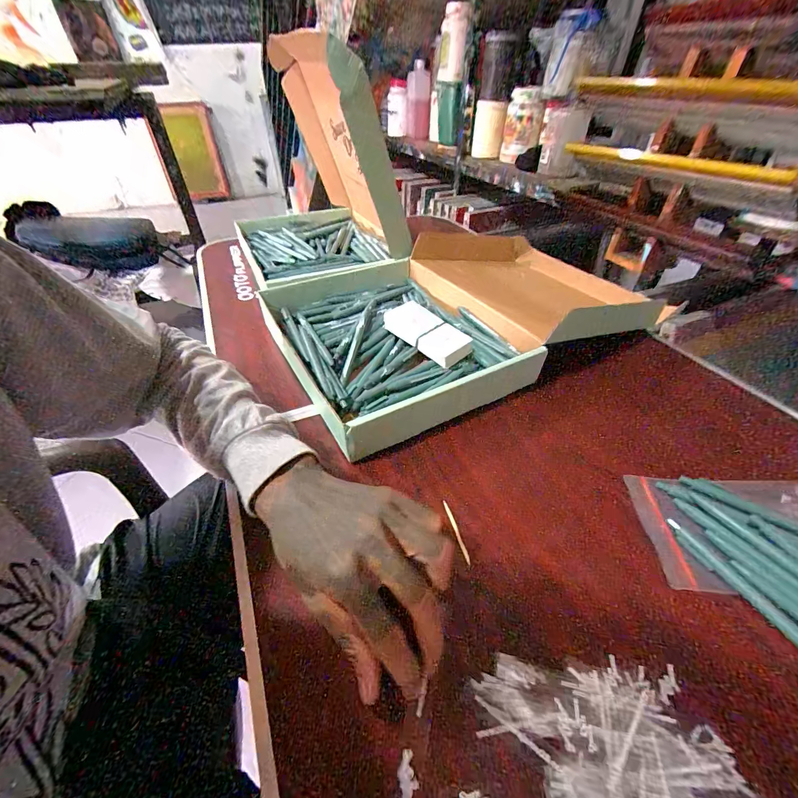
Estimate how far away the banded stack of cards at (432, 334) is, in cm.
46.3
